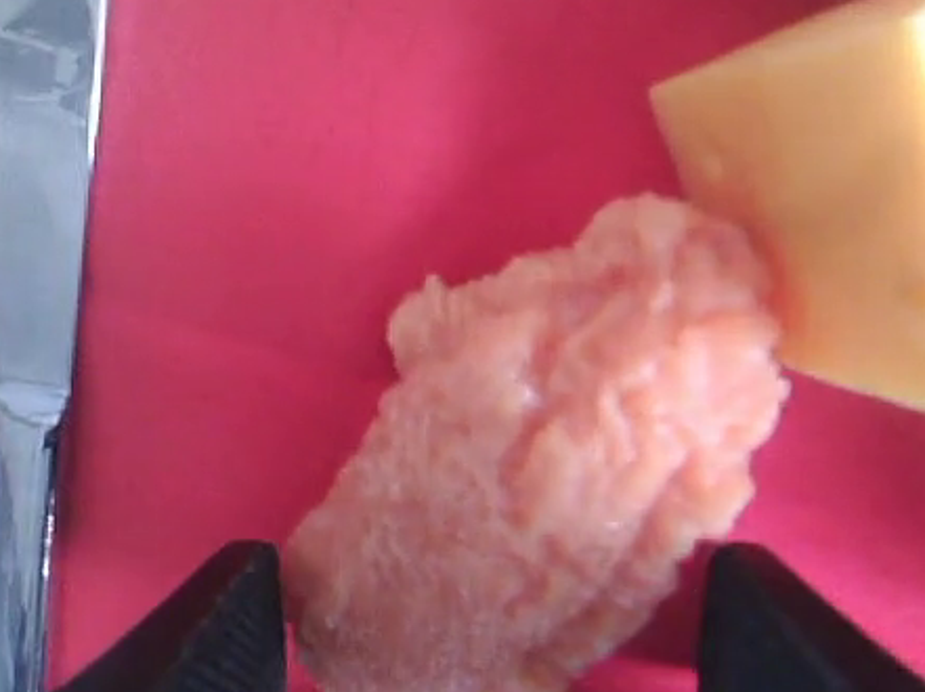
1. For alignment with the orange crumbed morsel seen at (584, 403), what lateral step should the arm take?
With respect to the gripper tips, the lateral displacement of the orange crumbed morsel seen at (584, 403) is 0.3 inches to the right.
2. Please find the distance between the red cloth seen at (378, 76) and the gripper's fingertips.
From the fingertips, the distance to the red cloth comes to 2.6 inches.
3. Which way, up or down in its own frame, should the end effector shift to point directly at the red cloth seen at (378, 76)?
In the tool frame, pointing straight at the red cloth seen at (378, 76) requires the gripper to move up.
